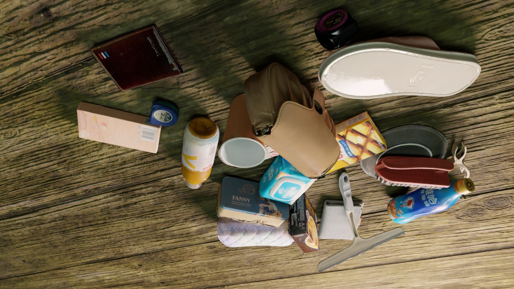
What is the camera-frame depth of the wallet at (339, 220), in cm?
96.5
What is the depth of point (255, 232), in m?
0.935
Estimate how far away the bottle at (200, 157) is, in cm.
76.8
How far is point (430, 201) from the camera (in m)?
0.784
